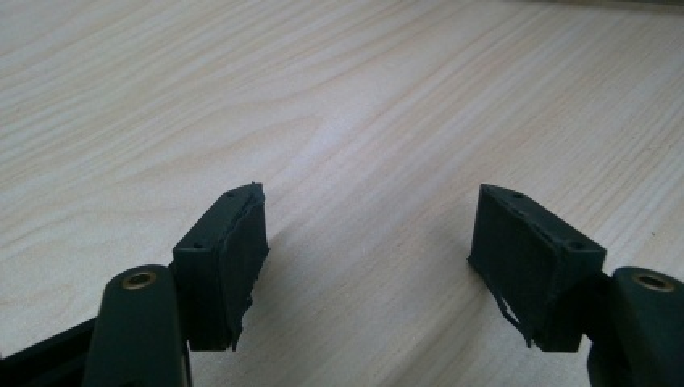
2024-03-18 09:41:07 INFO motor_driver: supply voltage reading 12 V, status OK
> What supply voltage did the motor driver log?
12 V
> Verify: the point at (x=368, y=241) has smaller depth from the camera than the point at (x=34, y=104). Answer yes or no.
Yes.
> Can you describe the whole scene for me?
Two dark gripper fingers reach in from the lower left and lower right, with their rough-edged pads facing each other across a gap. Behind them is a pale surface with a wood-grain pattern, and a dark strip shows at the top right edge.
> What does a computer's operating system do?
It manages the computer's hardware and lets other programs run on it.
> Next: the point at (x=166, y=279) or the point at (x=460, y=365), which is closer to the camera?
The point at (x=166, y=279).
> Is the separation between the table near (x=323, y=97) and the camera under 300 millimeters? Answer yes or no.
Yes.
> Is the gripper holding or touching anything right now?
No, the gripper is open and there is nothing between its fingers.
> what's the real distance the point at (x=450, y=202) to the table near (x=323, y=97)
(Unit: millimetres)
64 millimeters.
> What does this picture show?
It shows an open, dark two-fingered gripper over a light surface with wood grain.
